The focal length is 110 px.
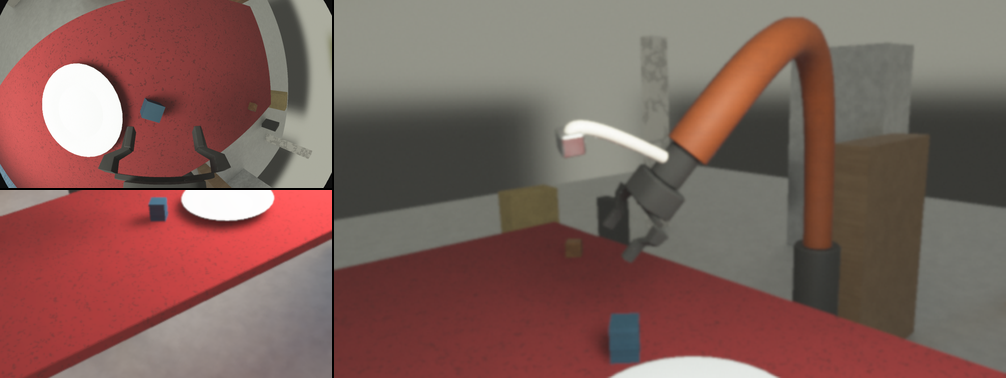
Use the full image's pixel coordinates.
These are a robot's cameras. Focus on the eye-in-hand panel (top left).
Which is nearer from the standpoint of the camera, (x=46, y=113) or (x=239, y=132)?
(x=46, y=113)

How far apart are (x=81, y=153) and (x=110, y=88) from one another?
0.635 feet

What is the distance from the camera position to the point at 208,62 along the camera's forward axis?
1.009 ft

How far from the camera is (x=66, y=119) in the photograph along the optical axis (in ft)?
0.677

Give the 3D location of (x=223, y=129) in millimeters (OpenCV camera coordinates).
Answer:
(206, 125, 359)

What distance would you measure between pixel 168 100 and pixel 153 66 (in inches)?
3.65

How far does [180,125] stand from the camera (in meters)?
0.302

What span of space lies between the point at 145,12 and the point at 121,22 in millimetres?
67

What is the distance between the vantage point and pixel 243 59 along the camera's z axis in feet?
1.168

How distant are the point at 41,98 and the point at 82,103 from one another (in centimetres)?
15.2

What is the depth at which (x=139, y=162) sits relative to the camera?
280 millimetres

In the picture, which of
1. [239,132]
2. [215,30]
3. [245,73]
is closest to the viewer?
[215,30]

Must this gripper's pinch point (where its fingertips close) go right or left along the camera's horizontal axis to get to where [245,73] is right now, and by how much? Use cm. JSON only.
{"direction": "right", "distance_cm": 31.5}

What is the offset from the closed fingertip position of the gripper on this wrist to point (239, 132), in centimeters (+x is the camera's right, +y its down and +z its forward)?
(31.7, 12.4, 27.4)

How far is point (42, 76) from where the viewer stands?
0.172 m

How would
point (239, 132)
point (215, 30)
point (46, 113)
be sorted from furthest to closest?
point (239, 132), point (215, 30), point (46, 113)

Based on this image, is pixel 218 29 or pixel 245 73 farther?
pixel 245 73

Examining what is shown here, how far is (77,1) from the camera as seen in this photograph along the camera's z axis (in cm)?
64.6

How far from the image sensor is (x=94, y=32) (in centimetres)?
20.9

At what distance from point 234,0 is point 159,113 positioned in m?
1.459

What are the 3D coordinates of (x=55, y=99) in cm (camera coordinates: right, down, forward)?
(-27.3, 1.4, 18.9)

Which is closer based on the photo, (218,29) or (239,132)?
(218,29)

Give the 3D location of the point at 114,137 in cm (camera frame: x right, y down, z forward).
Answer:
(-12.0, 10.1, 23.4)

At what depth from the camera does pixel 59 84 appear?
18.8 cm

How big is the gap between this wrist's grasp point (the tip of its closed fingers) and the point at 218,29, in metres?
0.361

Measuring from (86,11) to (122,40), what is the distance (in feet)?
3.502

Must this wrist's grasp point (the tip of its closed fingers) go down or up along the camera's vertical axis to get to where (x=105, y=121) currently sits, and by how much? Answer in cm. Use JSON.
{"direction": "down", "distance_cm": 2.5}
